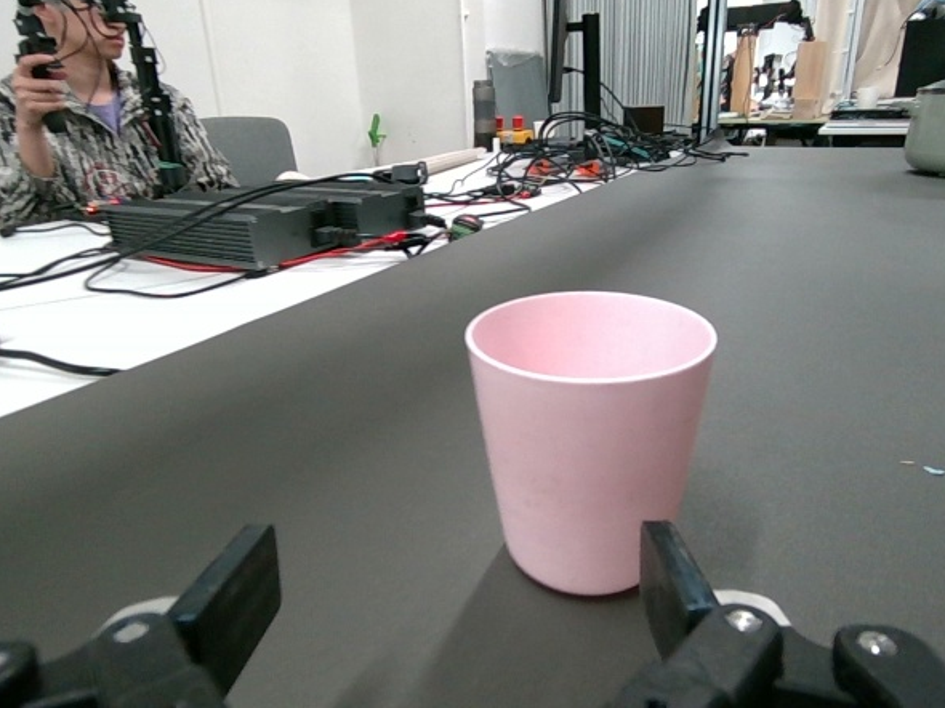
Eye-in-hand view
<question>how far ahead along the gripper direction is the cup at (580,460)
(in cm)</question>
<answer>0.6 centimeters.</answer>
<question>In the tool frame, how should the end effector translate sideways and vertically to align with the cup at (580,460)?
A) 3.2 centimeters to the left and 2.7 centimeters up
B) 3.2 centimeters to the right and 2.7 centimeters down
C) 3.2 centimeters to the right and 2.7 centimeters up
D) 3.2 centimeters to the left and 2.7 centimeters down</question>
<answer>C)</answer>
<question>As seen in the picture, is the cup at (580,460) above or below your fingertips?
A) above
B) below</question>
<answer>A)</answer>
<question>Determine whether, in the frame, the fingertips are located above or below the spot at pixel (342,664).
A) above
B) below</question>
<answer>A)</answer>
